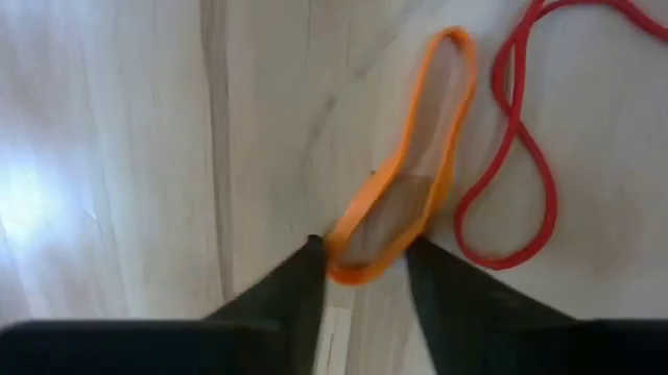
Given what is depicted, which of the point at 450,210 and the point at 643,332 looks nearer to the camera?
the point at 643,332

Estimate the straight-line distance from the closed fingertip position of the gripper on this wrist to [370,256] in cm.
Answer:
0.5

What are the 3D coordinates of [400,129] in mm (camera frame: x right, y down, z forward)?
(18, -18, 97)

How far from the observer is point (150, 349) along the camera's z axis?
0.116 feet

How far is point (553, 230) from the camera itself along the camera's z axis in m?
0.10

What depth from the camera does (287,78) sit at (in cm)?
9.6

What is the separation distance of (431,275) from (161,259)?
0.10 meters

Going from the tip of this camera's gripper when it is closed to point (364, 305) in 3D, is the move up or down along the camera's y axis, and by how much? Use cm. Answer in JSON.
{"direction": "down", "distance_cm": 2.2}

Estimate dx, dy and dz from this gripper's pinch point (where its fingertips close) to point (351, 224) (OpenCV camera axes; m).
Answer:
(-0.006, -0.008, -0.001)

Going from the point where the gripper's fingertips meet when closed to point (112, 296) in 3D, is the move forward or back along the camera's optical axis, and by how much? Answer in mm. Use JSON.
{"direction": "forward", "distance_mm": 24}

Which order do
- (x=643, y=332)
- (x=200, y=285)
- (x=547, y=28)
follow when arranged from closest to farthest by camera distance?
(x=643, y=332) → (x=547, y=28) → (x=200, y=285)

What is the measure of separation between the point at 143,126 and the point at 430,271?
0.10 meters

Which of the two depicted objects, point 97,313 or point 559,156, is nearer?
point 559,156

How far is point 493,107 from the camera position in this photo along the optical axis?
0.09 meters

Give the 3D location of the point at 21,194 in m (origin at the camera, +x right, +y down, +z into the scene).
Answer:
(-0.113, 0.001, 0.120)

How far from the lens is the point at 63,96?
0.10m

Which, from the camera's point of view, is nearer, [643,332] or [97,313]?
[643,332]

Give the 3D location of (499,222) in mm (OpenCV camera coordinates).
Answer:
(50, 10, 104)

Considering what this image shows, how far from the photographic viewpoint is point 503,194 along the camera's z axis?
101mm

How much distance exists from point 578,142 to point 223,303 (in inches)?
5.08

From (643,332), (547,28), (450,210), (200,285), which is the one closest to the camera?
(643,332)

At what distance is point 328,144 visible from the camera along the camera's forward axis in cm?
10.1

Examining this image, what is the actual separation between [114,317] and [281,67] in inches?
4.84

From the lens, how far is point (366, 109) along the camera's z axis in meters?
0.10

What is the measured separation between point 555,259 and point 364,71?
0.276ft

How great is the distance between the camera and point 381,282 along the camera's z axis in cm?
11.7

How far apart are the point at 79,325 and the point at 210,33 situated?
0.08 metres
